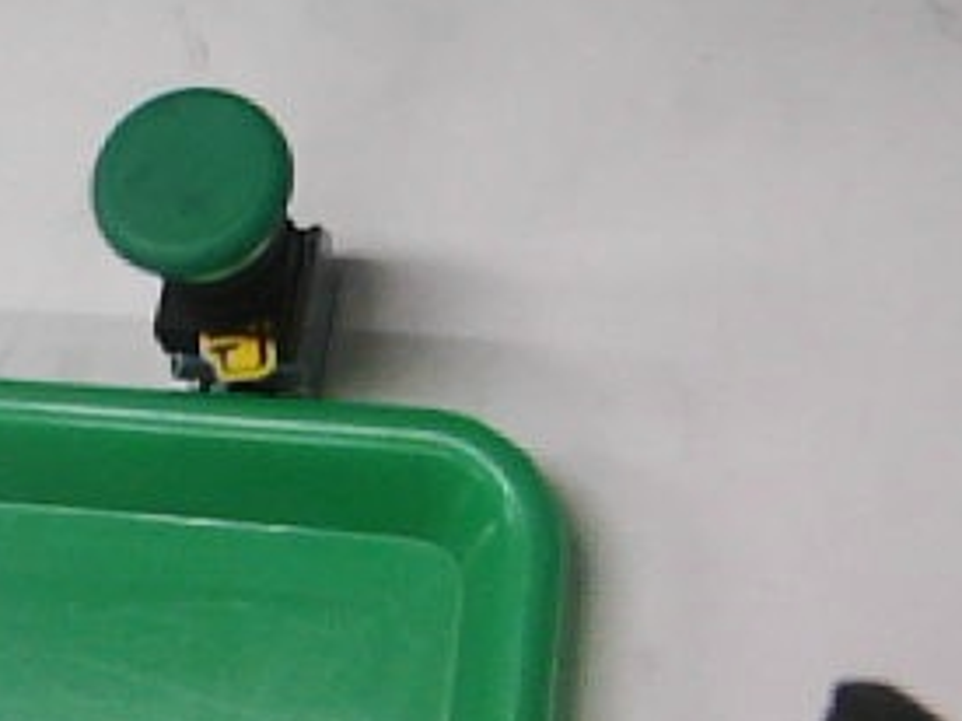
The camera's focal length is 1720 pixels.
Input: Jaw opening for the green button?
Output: I'd put it at 3.6 centimeters.
